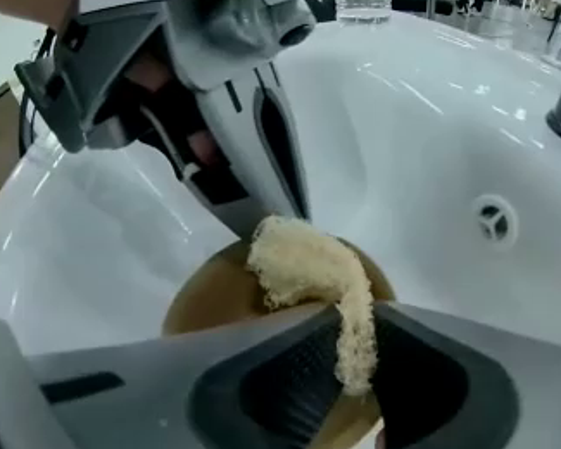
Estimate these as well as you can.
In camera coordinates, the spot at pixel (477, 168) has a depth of 10.1 cm.
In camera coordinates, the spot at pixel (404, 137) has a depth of 14.7 cm.
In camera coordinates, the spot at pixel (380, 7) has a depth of 19.8 cm.
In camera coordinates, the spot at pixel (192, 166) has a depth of 10.2 cm.
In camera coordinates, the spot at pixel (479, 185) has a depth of 10.0 cm.
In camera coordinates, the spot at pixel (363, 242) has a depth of 18.7 cm.
